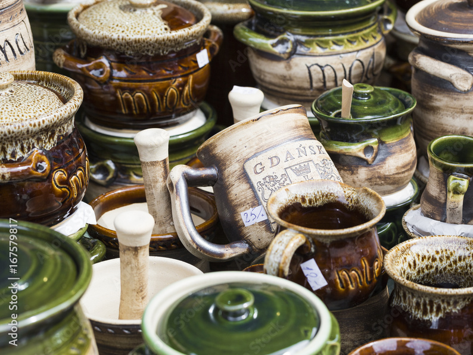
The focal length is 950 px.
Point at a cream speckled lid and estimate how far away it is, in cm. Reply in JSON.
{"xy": [140, 22], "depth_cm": 90.7}
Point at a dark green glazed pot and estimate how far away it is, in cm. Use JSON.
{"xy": [369, 137], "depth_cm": 84.5}
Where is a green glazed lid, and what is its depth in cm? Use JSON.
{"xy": [360, 103], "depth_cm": 86.0}
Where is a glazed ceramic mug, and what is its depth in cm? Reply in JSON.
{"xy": [327, 239], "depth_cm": 69.6}
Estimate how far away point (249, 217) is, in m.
0.799
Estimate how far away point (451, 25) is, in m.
0.898
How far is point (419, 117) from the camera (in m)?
0.944
